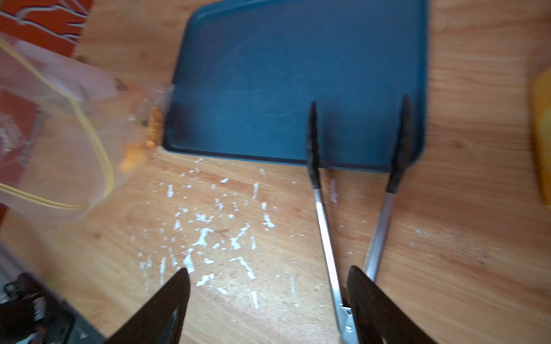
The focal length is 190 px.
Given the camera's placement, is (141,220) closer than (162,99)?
Yes

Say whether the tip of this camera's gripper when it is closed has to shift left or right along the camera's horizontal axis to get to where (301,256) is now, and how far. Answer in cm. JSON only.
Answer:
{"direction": "right", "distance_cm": 3.8}

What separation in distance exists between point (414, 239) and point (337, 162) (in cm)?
10.7

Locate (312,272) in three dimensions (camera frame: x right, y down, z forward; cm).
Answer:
(5.0, 11.4, 22.5)

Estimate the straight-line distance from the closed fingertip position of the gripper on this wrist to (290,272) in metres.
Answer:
0.155

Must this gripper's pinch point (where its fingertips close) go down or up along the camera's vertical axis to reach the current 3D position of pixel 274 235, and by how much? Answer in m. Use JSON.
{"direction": "down", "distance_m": 0.030}

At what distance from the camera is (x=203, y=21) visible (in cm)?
36.9

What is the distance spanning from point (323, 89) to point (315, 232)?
0.175m

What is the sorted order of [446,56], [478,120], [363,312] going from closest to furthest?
[363,312]
[478,120]
[446,56]

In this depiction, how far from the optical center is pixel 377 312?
7.1cm

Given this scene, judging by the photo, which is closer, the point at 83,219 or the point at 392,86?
the point at 392,86

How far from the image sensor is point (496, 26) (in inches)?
8.39

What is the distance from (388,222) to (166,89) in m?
0.411

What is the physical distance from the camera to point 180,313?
0.281ft

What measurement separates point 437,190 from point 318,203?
0.122 meters

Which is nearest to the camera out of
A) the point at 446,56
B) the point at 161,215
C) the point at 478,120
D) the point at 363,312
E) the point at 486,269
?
the point at 363,312

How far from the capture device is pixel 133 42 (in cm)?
44.3

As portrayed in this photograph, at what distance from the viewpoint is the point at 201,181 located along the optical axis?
30.2cm

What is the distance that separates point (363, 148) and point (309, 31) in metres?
0.183

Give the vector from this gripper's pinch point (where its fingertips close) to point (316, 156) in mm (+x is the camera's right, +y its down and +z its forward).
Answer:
(53, -62, 127)

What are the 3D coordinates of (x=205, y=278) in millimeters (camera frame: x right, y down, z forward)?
(-88, 143, 267)

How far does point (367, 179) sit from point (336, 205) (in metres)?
0.045

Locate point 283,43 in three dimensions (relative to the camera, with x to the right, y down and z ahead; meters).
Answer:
(0.023, -0.178, 0.296)

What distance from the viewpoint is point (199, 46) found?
1.176 feet

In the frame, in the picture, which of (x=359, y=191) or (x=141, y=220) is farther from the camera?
(x=141, y=220)

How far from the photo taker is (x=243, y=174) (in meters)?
0.281

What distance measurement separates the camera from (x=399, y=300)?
0.635 feet
